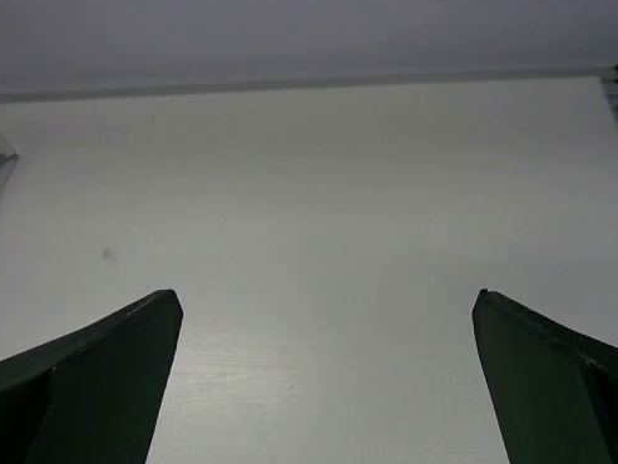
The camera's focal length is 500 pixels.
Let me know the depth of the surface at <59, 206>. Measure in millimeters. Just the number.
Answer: 627
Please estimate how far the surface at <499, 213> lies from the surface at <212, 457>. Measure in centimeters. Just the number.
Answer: 39.0
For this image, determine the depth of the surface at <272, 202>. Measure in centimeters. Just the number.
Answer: 59.2
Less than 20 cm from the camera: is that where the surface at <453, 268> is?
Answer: No
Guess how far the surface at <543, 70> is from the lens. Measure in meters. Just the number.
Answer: 0.656
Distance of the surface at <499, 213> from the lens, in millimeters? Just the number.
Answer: 548
